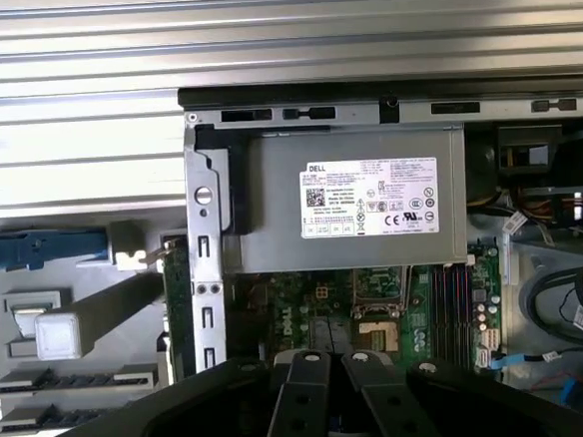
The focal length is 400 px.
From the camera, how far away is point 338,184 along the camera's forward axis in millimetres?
222

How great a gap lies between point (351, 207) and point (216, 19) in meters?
0.257

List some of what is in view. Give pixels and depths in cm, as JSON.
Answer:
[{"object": "ram", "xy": [177, 297], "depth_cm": 31.8}, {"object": "motherboard", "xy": [379, 316], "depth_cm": 36.7}]

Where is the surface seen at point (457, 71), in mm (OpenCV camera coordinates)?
(157, -139, 368)

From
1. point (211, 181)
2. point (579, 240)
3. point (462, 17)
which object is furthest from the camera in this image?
point (462, 17)

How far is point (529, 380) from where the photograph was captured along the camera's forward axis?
38.3cm

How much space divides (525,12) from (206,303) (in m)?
0.389

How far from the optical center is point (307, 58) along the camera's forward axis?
37.1 cm

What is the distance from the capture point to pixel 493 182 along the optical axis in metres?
0.367

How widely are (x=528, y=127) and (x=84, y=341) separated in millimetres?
293

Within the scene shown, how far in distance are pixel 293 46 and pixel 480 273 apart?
0.908 ft

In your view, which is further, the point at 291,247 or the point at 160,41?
the point at 160,41

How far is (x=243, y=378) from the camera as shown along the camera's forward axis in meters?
0.105

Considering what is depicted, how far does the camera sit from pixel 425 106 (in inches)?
8.29

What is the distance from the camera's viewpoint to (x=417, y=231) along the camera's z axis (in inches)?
8.76

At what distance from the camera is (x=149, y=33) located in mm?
374

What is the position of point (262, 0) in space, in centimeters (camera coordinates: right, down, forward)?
(-2.8, -20.5, 37.0)

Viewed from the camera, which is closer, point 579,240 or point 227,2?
point 579,240
